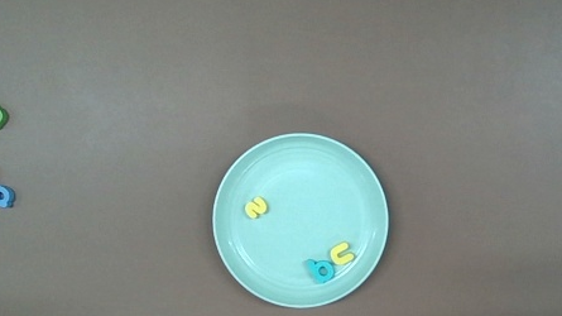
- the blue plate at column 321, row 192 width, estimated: 7.8 inches.
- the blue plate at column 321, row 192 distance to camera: 22.4 inches.
